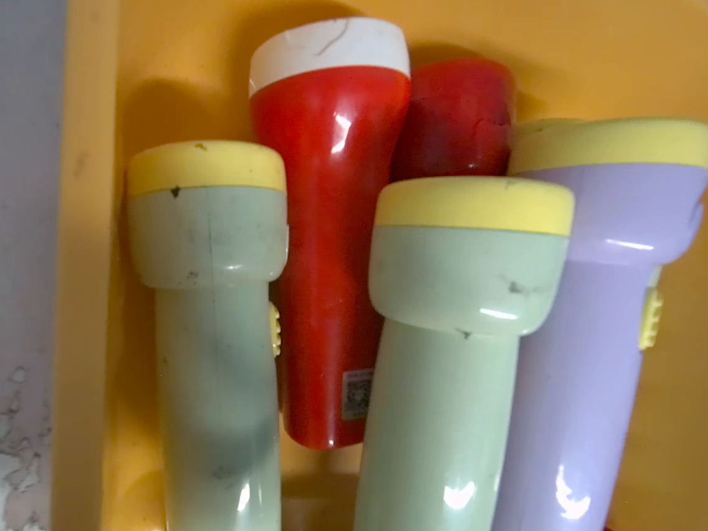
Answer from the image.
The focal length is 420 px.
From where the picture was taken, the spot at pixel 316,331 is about 11.8cm away.
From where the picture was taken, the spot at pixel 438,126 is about 13.1cm away.
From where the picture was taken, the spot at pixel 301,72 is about 11.4cm away.
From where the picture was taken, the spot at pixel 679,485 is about 19.3cm away.
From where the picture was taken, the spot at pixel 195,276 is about 9.2cm away.
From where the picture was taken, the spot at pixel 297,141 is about 11.7cm away.
